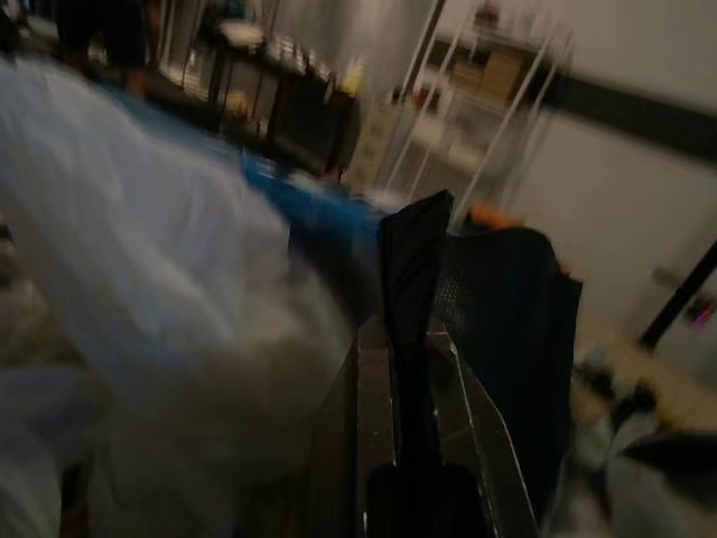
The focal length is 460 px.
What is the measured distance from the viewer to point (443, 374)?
78 mm

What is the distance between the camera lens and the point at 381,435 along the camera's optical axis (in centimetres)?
6.8

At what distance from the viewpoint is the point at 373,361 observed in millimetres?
82

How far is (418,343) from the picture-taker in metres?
0.085

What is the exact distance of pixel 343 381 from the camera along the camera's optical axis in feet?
0.260

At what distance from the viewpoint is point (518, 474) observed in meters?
0.065

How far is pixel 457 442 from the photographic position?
0.068 meters

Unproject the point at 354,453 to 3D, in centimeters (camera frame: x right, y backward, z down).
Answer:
(-0.1, -6.5, 2.6)

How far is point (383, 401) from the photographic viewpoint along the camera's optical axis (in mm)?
74

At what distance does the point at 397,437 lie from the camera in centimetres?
6.8

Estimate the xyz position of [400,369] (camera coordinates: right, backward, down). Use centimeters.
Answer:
(0.6, -8.2, 1.8)
